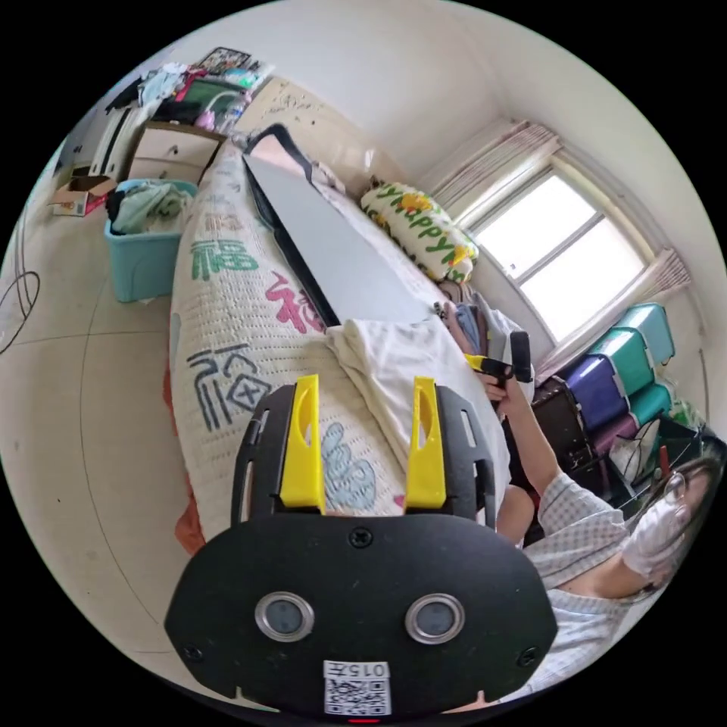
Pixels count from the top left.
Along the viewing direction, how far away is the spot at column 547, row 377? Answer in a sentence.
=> In camera coordinates, the spot at column 547, row 377 has a depth of 129.5 centimeters.
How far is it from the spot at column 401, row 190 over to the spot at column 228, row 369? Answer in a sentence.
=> Measured point to point, the spot at column 401, row 190 and the spot at column 228, row 369 are 203.4 centimeters apart.
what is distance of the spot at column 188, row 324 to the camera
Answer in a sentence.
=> Looking through the camera, the spot at column 188, row 324 is about 17.2 centimeters away.
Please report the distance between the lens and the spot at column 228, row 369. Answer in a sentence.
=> The distance from the camera to the spot at column 228, row 369 is 16.7 centimeters.
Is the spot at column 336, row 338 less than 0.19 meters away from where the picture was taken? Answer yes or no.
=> no
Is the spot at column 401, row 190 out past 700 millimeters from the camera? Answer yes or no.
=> yes
